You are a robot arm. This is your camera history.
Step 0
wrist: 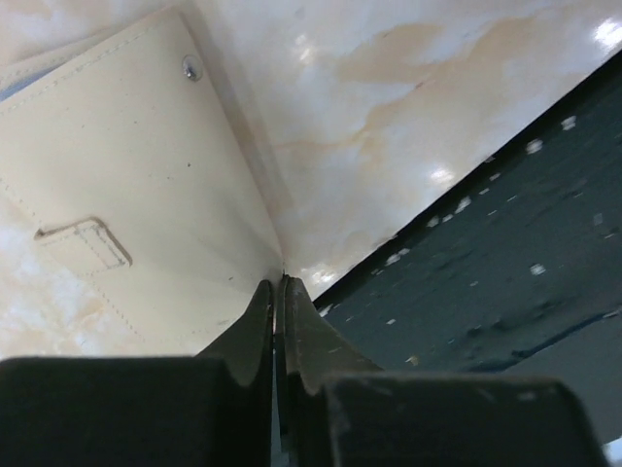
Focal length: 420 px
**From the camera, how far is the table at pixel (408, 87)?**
12.3 cm.

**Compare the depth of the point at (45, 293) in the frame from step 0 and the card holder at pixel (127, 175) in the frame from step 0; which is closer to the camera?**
The card holder at pixel (127, 175) in the frame from step 0.

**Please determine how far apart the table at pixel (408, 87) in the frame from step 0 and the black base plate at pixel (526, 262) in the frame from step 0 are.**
6.9 cm.

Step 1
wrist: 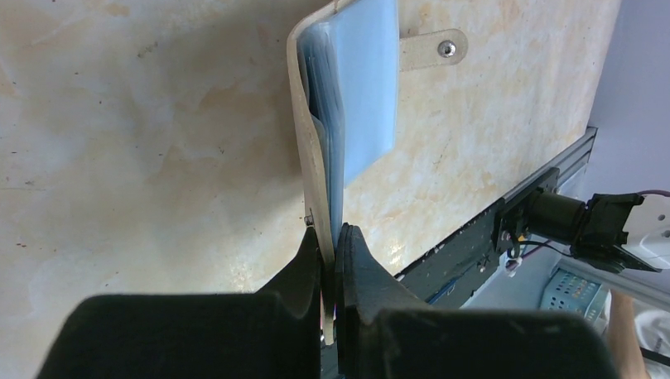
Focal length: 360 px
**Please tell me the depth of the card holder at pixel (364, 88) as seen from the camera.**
17.7 cm.

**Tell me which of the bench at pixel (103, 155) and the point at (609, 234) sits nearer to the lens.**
The bench at pixel (103, 155).

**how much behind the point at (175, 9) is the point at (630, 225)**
24.9 cm.

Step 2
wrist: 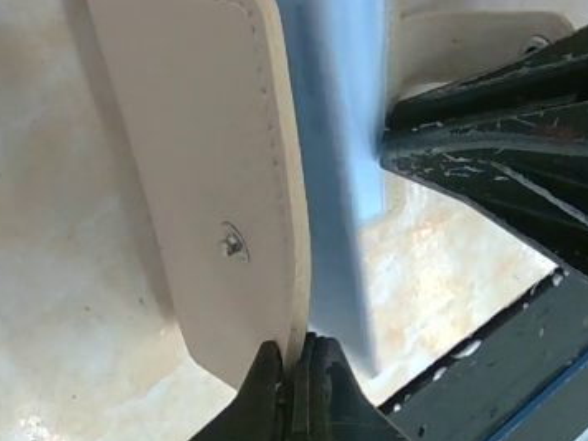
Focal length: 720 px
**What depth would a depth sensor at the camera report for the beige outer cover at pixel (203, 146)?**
14.4 cm.

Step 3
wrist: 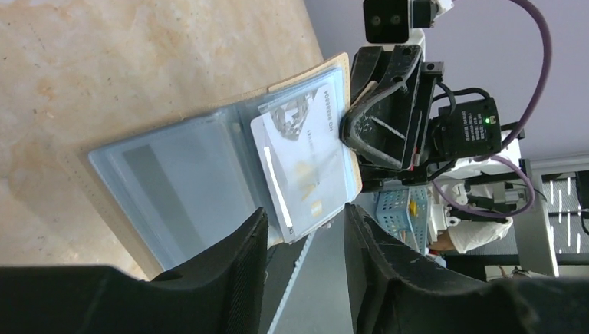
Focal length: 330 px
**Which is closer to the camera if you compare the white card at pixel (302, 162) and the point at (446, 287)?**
The point at (446, 287).

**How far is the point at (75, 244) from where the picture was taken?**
23.5 cm.

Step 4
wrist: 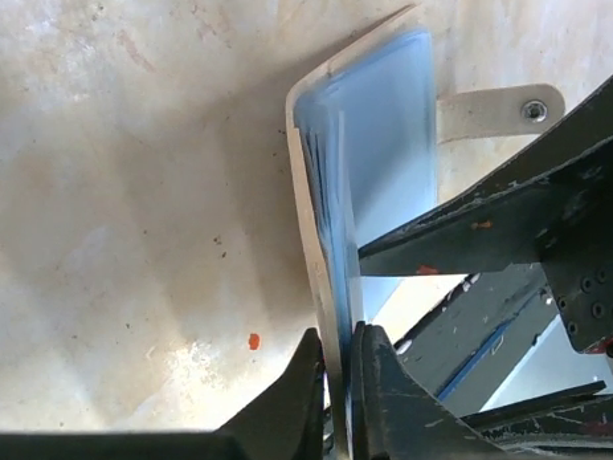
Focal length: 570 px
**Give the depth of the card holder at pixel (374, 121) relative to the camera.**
20.5 cm.

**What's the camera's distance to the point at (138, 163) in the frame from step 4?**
15.1 cm.

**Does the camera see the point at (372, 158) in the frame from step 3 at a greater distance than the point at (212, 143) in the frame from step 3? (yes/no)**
Yes.

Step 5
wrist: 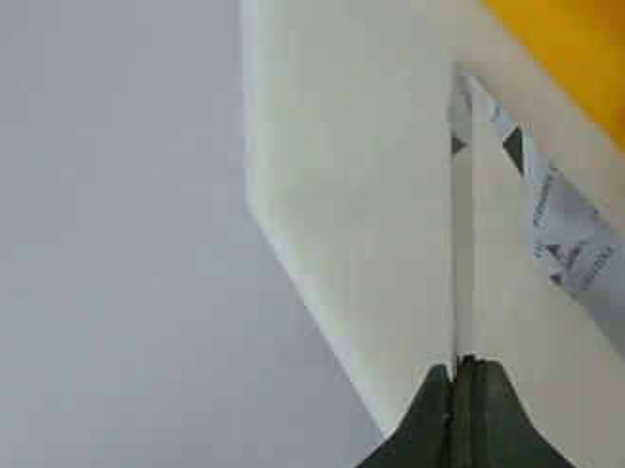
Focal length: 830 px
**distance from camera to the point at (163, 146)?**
33.2 cm.

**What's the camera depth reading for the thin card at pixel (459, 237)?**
22.6 cm.

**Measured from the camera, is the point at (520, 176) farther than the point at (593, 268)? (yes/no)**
Yes.

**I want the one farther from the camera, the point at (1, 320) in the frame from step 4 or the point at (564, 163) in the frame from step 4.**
The point at (564, 163) in the frame from step 4.

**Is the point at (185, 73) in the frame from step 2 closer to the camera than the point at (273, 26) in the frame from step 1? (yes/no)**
Yes.

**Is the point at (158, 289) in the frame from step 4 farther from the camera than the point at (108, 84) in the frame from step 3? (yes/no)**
No.

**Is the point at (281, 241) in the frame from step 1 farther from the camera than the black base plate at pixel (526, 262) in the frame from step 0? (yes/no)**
Yes.

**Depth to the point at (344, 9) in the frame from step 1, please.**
15.0 cm.

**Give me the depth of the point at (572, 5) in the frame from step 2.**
26.1 cm.

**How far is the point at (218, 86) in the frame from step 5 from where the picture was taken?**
33.0 cm.

